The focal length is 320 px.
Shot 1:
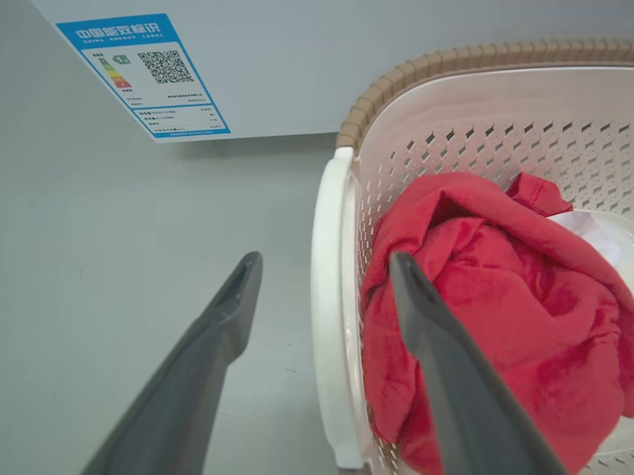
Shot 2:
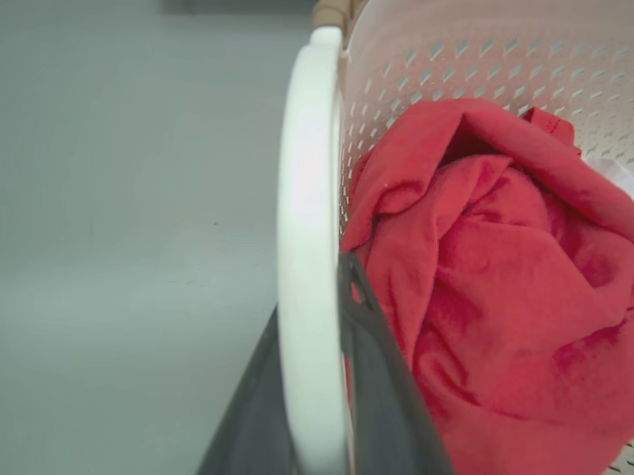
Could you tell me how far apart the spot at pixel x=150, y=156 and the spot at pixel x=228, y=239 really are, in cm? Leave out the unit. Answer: 14.7
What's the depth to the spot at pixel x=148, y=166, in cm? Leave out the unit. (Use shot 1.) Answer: 34.0
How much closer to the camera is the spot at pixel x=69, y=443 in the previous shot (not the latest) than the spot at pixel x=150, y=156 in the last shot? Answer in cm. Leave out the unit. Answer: 14.5
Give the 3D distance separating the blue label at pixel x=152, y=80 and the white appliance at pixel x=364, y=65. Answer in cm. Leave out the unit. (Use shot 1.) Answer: 15.3
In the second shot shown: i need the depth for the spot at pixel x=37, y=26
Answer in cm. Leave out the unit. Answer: 39.4
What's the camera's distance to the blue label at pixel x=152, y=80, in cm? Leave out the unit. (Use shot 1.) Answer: 23.8
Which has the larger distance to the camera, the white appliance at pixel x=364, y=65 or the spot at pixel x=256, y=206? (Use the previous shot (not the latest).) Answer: spot at pixel x=256, y=206
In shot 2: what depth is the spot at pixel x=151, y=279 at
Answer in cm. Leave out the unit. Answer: 35.9
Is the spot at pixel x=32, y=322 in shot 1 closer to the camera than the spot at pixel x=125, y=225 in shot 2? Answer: yep
